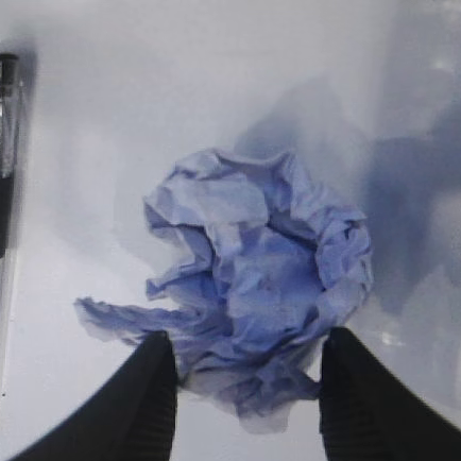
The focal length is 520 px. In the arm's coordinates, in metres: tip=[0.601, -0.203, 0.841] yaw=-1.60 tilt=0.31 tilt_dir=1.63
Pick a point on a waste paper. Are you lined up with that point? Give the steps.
Waste paper: pixel (263, 287)
Going straight down, the gripper lands at: (244, 344)
Error right in the picture ≈ 0.004 m
Error up in the picture ≈ 0.013 m
Picture right, in the arm's axes = (cos(yaw), sin(yaw)) = (cos(-1.60), sin(-1.60)) = (-0.029, -1.000)
Picture up, in the arm's axes = (-sin(yaw), cos(yaw)) = (1.000, -0.029)
Move = error right × picture right + error up × picture up = 0.004 × (-0.029, -1.000) + 0.013 × (1.000, -0.029) = (0.013, -0.004) m
Goal = tip + move = (0.601, -0.203) + (0.013, -0.004) = (0.614, -0.207) m
Length of the move = √(0.013² + (-0.004)²) = 0.014 m
Lined up (within 0.02 m)? 0.014 < 0.02, so yes
